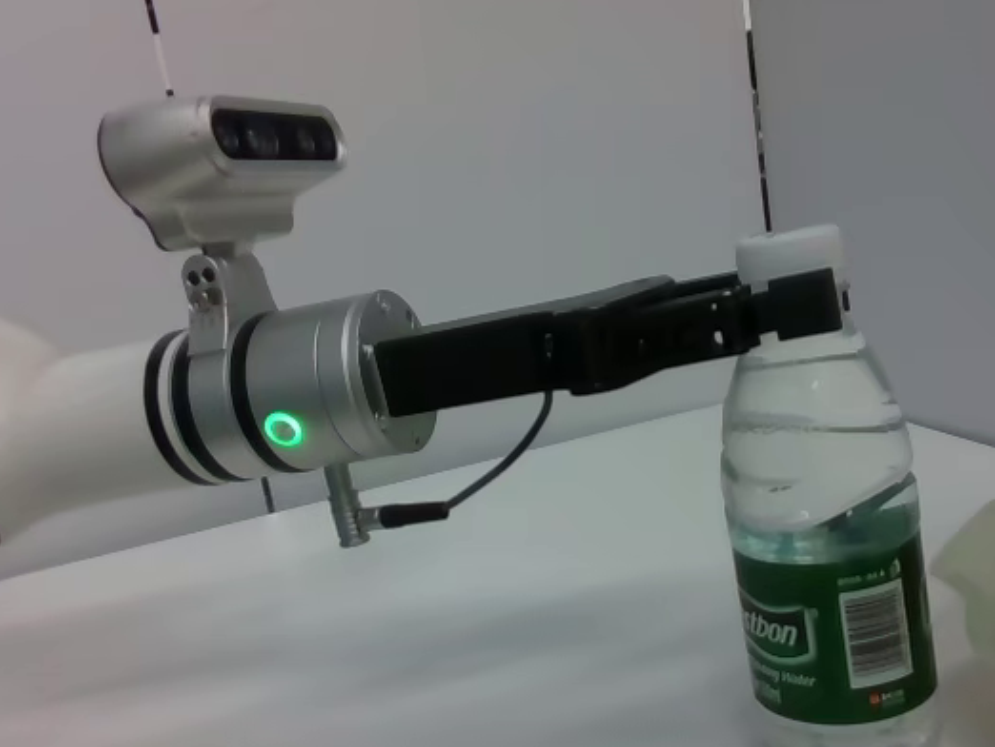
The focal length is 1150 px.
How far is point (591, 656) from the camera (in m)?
0.502
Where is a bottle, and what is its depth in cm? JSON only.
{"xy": [816, 448], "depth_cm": 34.1}
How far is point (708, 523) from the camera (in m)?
0.647
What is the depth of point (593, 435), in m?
0.873
